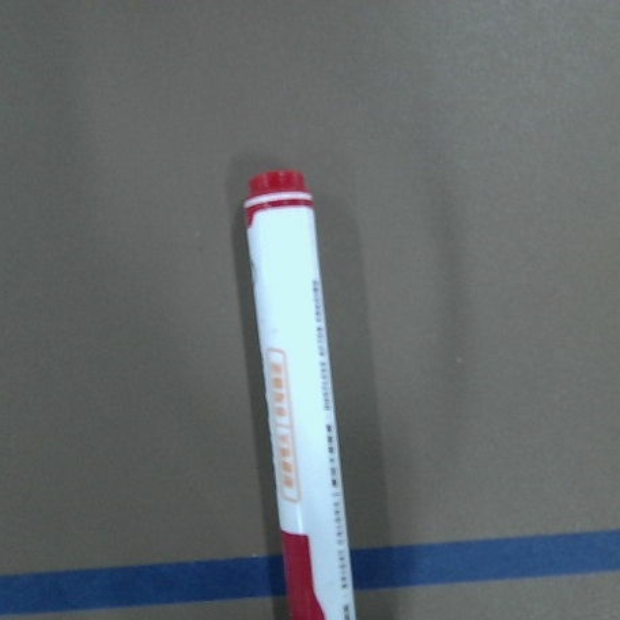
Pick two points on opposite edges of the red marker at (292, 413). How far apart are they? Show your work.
Actual size ≈ 1.5 cm
Opposite edges: (267, 416), (334, 409)
Size in pixels = √((334 - 267)² + (416 - 409)²) = 67 px
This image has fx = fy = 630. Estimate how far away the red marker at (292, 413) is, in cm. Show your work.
Depth = focal length · actual size / size in pixels = 630 · 1.5 / 67 = 14.1 cm
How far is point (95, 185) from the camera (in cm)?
15.1
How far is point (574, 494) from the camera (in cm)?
15.1
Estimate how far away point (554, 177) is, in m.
0.15
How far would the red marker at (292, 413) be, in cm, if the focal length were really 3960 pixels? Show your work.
Depth = focal length · actual size / size in pixels = 3960 · 1.5 / 67 = 88.7 cm
